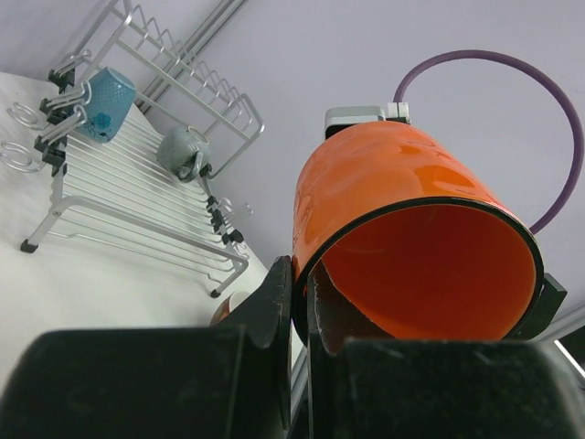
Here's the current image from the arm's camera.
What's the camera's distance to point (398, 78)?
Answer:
I'd say 764 mm.
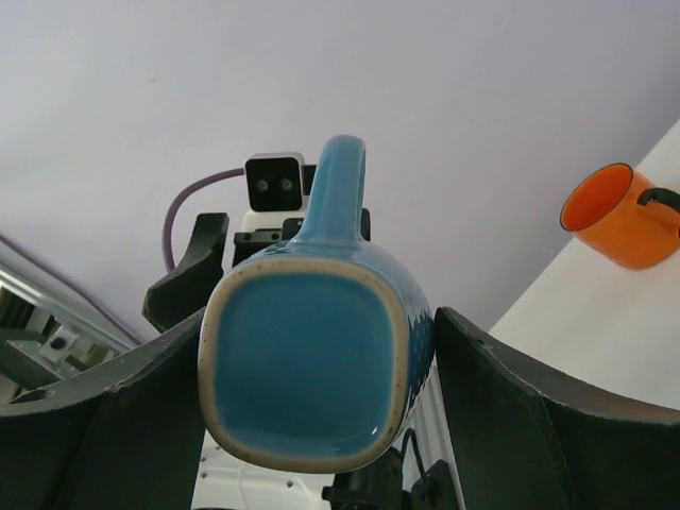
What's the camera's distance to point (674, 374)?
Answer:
I'd say 347 mm.
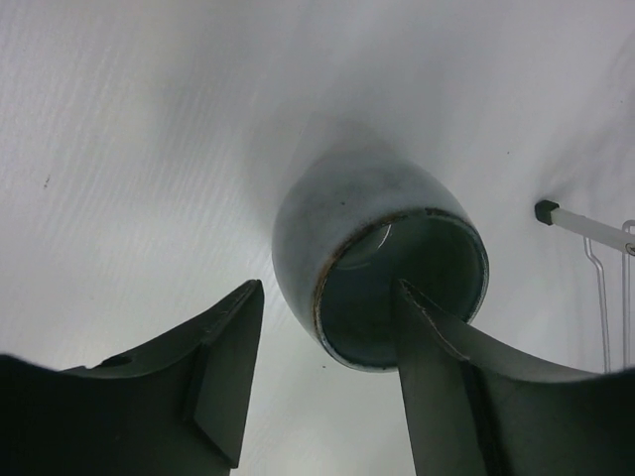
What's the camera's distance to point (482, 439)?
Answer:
I'd say 61 mm.
